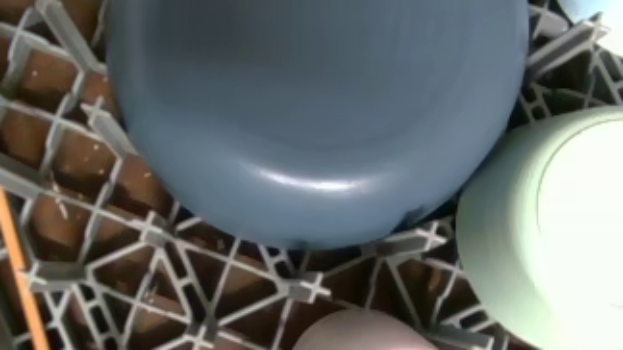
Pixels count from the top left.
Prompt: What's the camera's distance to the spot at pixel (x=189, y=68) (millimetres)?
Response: 255 millimetres

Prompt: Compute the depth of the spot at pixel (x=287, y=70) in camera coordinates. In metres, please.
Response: 0.258 metres

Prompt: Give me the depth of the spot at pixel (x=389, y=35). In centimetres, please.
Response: 26.4 centimetres

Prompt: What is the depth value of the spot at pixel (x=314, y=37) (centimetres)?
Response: 26.0 centimetres

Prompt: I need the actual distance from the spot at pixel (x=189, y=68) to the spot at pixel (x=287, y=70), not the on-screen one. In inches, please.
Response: 1.6 inches

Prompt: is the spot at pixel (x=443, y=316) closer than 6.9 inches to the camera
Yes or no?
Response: no

